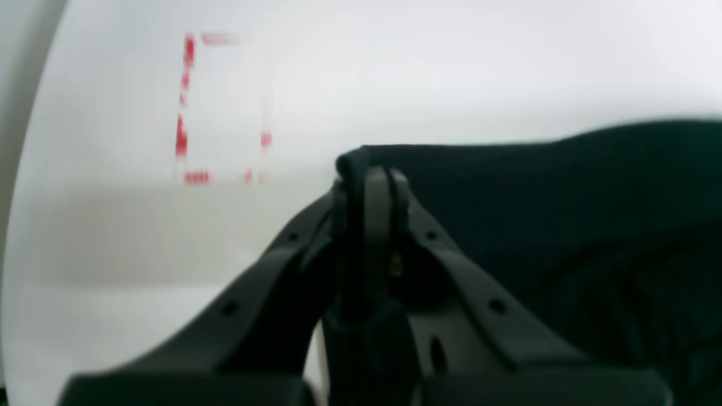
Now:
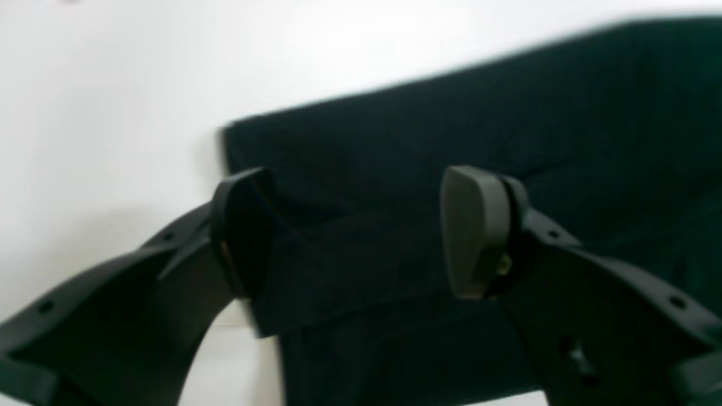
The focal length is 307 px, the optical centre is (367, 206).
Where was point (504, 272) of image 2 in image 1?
on the gripper
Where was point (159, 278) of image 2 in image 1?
on the gripper
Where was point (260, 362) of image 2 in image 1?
out of view
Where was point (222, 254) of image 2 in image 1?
on the gripper
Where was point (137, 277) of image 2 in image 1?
on the gripper
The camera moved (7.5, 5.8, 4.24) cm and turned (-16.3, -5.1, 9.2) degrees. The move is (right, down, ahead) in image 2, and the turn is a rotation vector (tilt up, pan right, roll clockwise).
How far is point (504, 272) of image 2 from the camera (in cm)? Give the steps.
Match in image 1: it moves with the camera, so can't triangulate
Depth by eye ≈ 8.2 cm
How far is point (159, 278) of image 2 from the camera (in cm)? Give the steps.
Match in image 1: it moves with the camera, so can't triangulate
Depth by eye ≈ 6.5 cm
